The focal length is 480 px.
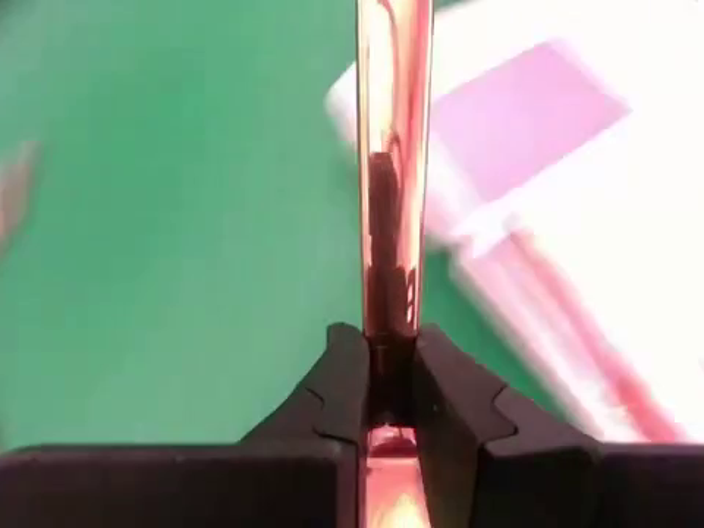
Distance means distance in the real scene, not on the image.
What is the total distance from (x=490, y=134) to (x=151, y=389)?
263mm

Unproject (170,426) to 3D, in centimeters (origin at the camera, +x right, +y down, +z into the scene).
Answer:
(-9.2, 8.3, 24.0)

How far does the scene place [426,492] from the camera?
87 millimetres

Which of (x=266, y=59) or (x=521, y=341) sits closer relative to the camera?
(x=521, y=341)

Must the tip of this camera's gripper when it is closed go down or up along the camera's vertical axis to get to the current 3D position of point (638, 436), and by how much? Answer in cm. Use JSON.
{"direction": "down", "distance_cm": 7.3}

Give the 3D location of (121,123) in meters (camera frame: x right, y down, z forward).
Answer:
(-0.147, -0.089, 0.300)

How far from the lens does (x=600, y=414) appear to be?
0.251m

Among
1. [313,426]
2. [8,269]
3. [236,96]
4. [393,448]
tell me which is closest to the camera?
[313,426]

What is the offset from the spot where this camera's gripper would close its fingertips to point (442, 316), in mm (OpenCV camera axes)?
(43, 10, 168)

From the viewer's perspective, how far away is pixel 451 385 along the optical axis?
0.075 m

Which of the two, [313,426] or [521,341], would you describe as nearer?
[313,426]

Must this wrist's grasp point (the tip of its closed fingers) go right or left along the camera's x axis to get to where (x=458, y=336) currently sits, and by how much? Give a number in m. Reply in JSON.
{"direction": "right", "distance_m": 0.052}

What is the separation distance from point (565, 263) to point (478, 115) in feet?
0.386

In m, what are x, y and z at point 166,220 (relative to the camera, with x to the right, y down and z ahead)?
(-0.110, -0.026, 0.280)

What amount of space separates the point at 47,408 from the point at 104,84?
0.205 metres

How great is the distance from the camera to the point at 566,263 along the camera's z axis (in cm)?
28.9

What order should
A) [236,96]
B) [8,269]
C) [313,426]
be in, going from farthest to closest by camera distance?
[236,96], [8,269], [313,426]

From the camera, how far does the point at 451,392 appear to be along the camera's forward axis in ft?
0.240

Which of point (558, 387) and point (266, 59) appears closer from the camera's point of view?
point (558, 387)

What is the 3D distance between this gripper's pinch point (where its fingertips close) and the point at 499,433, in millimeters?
50

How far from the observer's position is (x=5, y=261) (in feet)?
0.855

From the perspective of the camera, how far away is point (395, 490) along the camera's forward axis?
0.090 m

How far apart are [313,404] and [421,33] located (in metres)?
0.059

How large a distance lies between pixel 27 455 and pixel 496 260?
0.874ft

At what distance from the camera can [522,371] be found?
0.270 metres

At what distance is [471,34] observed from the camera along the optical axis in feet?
1.136

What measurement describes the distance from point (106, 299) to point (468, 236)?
0.679ft
